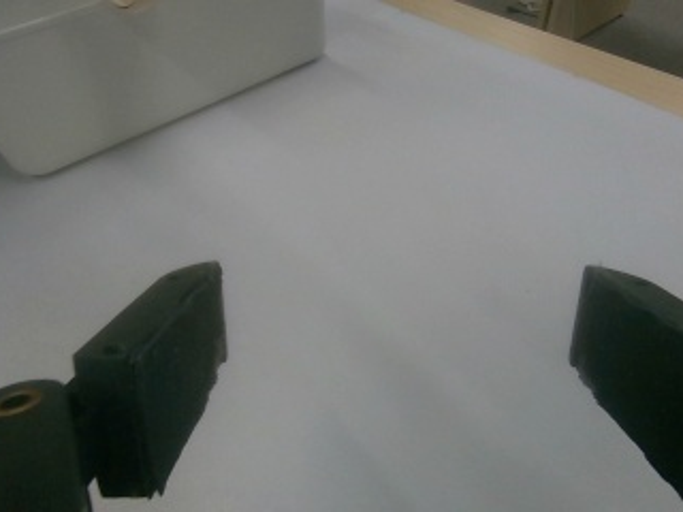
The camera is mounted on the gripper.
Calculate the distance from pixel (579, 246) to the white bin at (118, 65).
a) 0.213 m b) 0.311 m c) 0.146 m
b) 0.311 m
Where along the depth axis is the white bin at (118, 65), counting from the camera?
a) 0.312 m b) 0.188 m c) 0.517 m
a) 0.312 m
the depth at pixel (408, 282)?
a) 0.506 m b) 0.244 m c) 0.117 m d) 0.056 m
b) 0.244 m
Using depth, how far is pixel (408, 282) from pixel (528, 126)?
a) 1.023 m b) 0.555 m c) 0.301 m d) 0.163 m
d) 0.163 m
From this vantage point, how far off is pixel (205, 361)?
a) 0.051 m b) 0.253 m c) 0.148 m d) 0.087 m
d) 0.087 m
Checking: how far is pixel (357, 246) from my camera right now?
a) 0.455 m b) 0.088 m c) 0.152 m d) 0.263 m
d) 0.263 m
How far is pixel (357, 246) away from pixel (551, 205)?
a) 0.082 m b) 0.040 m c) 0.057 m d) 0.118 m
d) 0.118 m
